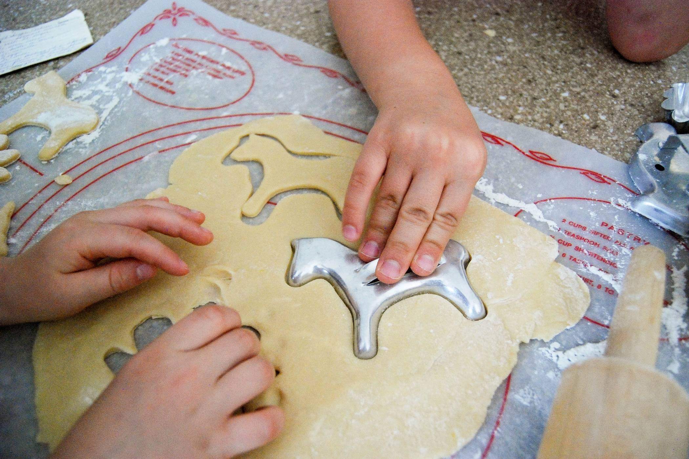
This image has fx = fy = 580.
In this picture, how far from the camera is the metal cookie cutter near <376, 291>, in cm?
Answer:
Roughly 26.5 centimeters from the viewpoint.
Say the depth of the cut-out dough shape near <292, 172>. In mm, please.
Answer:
Looks like 311 millimeters.
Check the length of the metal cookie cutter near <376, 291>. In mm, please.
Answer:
90 millimeters or so.
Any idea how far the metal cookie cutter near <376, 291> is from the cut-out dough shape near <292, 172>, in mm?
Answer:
My estimate is 86 millimeters.
